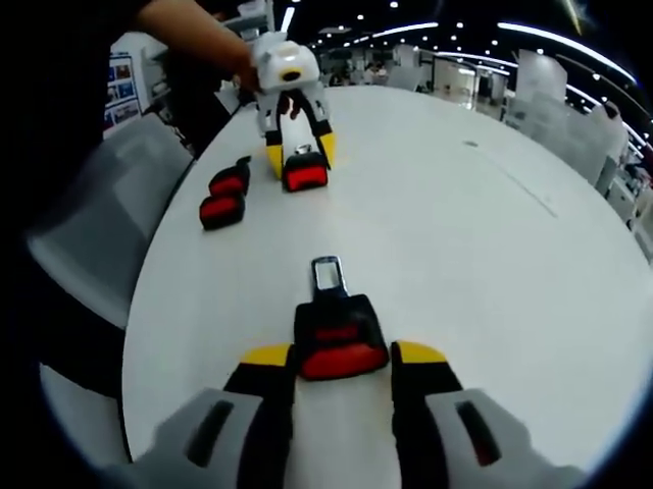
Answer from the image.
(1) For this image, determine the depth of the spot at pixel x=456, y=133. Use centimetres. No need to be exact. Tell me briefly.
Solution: Somewhere near 42 centimetres.
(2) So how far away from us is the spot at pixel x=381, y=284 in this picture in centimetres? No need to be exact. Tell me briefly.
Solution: 16 centimetres.
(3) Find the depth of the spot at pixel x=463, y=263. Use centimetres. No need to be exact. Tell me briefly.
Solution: Approximately 17 centimetres.
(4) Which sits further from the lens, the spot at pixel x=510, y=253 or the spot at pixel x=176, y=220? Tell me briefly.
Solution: Probably the spot at pixel x=176, y=220.
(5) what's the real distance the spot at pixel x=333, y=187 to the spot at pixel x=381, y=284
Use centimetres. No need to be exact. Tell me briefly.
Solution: roughly 14 centimetres
